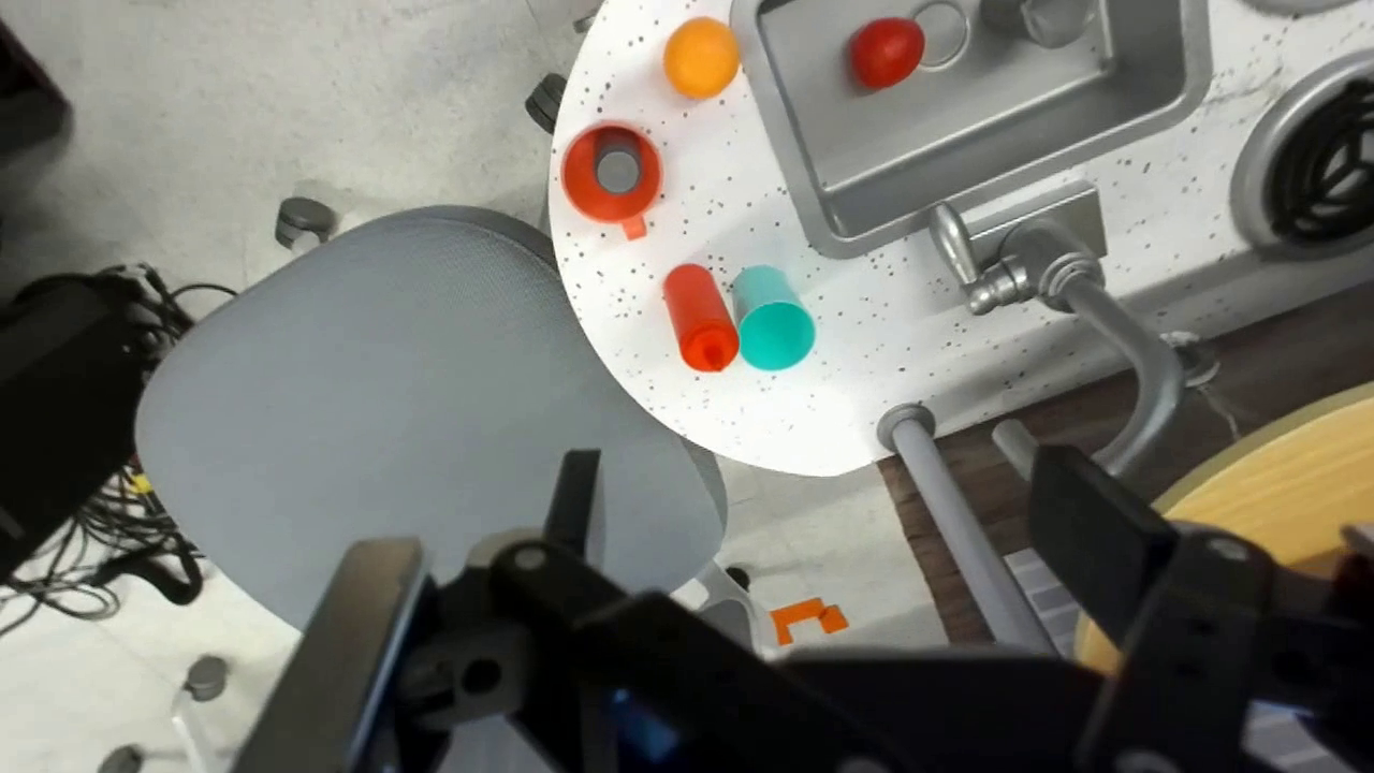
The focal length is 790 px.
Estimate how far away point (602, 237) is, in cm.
50.1
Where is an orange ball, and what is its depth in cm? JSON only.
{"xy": [701, 57], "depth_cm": 41.6}
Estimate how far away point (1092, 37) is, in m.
0.51
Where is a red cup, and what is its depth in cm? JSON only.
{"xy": [588, 176], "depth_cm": 43.6}
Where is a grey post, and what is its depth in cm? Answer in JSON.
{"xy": [955, 516], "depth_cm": 48.6}
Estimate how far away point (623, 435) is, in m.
0.69
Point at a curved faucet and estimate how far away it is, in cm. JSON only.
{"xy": [1143, 359], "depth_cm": 39.0}
